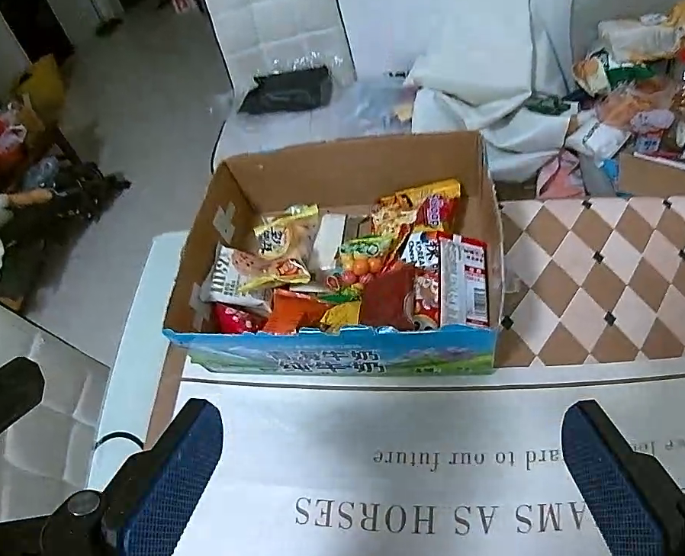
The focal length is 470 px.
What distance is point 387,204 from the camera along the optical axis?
585 millimetres

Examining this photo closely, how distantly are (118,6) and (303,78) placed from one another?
3.897 metres

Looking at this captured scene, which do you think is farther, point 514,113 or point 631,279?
point 514,113

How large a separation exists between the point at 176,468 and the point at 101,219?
2.191 m

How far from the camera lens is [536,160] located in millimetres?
1041

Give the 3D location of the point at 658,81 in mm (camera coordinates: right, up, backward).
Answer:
(729, 466, -850)

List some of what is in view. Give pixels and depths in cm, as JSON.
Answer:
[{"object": "tablecloth", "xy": [661, 277], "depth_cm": 46.8}]

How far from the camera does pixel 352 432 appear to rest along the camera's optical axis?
18.51 inches

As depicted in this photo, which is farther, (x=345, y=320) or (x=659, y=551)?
(x=345, y=320)

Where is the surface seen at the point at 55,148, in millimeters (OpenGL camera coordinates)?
(-1381, 605, -1882)

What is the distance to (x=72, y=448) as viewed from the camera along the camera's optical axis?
0.743m

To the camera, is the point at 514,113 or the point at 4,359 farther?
the point at 514,113

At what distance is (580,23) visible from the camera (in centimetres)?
94.3

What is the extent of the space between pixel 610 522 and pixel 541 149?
43.09 inches

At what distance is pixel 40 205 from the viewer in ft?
5.416

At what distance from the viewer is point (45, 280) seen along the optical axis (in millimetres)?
1860

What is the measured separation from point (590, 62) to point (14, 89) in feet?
12.236

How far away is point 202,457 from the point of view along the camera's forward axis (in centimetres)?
10.5
